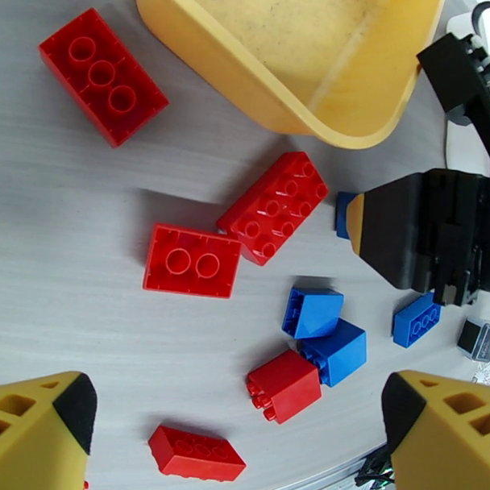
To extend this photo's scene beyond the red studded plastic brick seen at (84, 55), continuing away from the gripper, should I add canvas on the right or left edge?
Left.
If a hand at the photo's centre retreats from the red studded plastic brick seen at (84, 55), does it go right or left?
Right.
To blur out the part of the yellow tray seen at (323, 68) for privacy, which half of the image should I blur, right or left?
Right.
